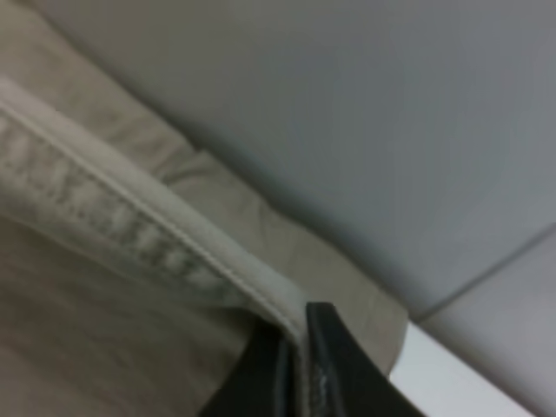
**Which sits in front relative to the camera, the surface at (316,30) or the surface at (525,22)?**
The surface at (525,22)

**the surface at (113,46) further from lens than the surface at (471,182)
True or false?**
True

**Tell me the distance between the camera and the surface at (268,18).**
Approx. 30.9 cm

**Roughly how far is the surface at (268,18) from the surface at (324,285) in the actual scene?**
Approx. 16.5 cm

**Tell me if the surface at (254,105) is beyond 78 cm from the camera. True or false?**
False

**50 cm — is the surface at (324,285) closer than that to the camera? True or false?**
True

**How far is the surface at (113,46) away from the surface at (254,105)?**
Approx. 11.5 cm

